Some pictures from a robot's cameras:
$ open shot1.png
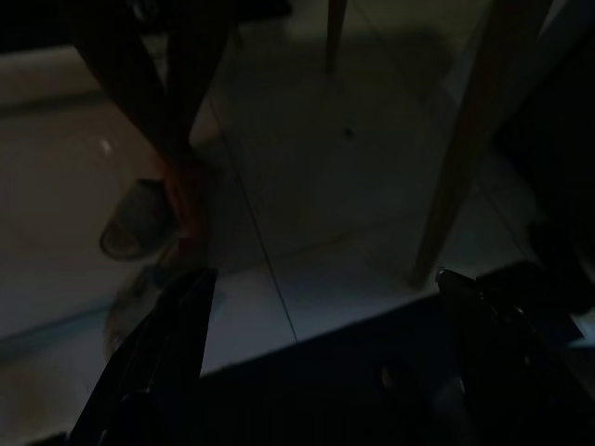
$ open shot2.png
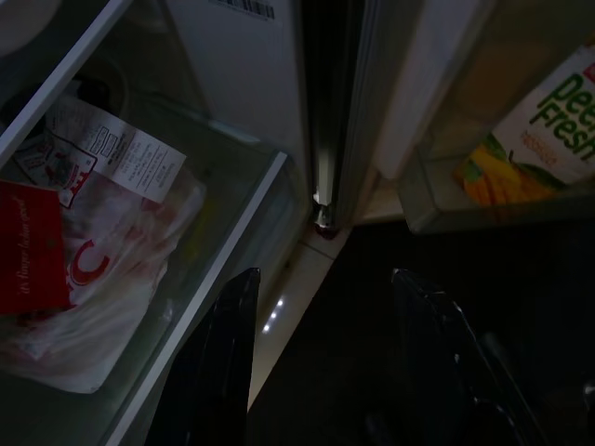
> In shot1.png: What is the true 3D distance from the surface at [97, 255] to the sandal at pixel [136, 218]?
Straight line: 9.4 centimetres.
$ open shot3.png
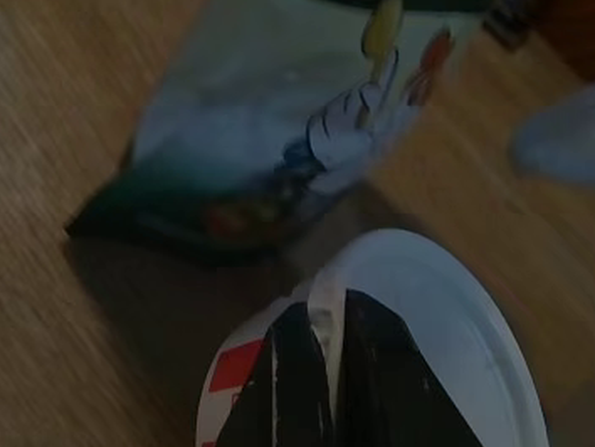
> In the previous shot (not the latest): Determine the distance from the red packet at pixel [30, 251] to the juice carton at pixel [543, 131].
Around 31.6 centimetres, point to point.
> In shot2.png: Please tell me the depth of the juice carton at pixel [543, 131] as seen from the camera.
Maybe 18.7 centimetres.
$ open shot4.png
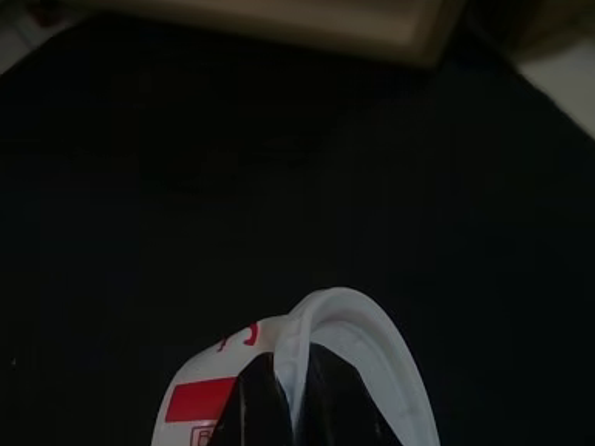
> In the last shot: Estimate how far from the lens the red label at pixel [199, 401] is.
Around 11.9 centimetres.
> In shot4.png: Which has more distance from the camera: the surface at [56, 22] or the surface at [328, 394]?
The surface at [56, 22] is further away.
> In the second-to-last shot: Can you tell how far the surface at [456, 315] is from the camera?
Maybe 14.6 centimetres.
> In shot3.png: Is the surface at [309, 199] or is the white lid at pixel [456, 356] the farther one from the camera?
The more distant is the surface at [309, 199].
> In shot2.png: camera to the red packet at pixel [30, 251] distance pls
Depth: 25.3 centimetres.
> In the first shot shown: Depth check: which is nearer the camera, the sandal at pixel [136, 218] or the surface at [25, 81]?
The nearer one is the sandal at pixel [136, 218].
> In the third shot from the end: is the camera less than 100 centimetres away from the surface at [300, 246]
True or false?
True
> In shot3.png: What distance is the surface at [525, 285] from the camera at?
Approximately 31.6 centimetres.
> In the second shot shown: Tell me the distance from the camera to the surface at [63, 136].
Depth: 28.1 centimetres.
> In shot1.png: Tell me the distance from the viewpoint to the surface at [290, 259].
Its depth is about 70.5 centimetres.
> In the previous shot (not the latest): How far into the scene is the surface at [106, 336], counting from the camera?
Around 16.4 centimetres.
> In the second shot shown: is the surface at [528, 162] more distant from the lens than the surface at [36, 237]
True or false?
False
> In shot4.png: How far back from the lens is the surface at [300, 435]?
Maybe 8.7 centimetres.
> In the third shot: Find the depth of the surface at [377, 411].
7.6 centimetres.
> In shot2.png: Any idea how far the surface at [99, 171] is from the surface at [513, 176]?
It comes to 27.7 centimetres.
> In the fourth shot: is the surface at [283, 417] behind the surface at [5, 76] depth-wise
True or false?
False
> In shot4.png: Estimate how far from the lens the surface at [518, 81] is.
Maybe 85.7 centimetres.
